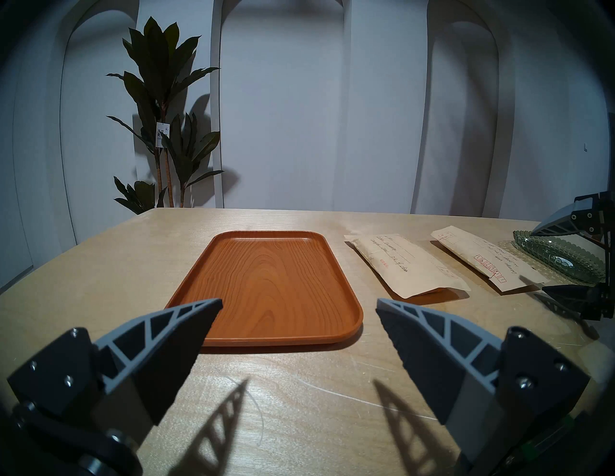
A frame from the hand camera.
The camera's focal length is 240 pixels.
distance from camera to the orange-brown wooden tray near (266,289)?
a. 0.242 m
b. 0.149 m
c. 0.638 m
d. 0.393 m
a.
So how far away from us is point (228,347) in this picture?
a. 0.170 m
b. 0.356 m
a.
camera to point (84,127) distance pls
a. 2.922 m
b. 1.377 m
b.
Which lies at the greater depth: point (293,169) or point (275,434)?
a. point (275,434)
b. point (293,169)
b.
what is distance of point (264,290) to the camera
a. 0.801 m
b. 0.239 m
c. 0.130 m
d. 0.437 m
b.
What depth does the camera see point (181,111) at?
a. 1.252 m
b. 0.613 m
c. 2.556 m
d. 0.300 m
a.
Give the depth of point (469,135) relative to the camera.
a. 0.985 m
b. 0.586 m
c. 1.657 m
c.
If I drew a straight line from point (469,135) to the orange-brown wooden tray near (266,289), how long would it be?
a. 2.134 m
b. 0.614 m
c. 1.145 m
a.
